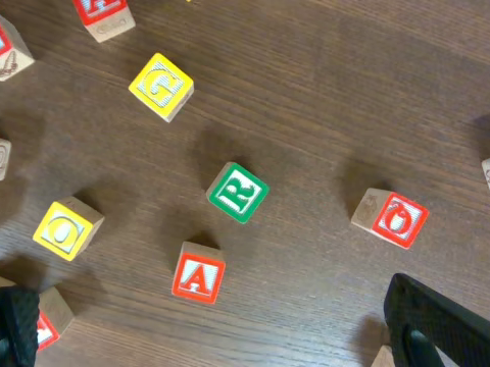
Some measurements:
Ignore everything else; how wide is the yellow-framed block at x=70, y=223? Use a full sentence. The yellow-framed block at x=70, y=223 measures 1.3 in across.
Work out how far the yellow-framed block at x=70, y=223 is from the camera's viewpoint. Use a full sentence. Seen from the camera, the yellow-framed block at x=70, y=223 lies at a depth of 8.6 in.
